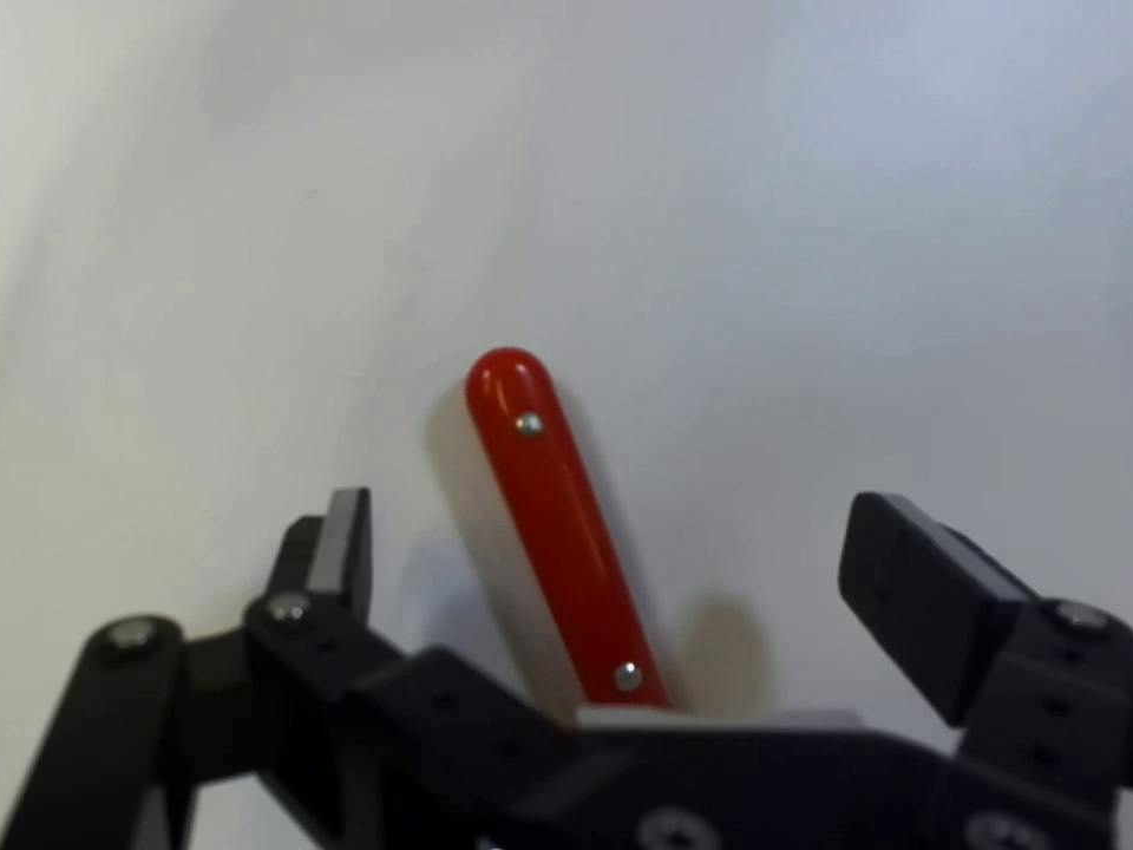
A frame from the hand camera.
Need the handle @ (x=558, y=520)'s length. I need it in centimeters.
7.3 centimeters
